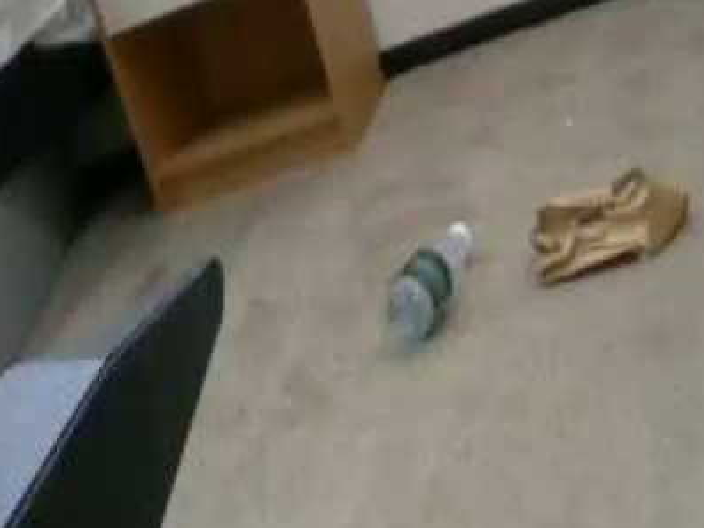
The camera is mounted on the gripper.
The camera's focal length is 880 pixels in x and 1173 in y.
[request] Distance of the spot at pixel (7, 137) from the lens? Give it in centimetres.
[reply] 151.7 cm.
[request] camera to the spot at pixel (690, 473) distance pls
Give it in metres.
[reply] 0.677 m.
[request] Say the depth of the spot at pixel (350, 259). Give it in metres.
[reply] 1.261 m.
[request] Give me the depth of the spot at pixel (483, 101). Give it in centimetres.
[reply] 153.8 cm.
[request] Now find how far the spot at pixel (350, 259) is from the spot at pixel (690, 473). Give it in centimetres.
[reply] 65.6 cm.
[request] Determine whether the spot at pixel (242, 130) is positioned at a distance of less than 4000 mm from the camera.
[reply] Yep.
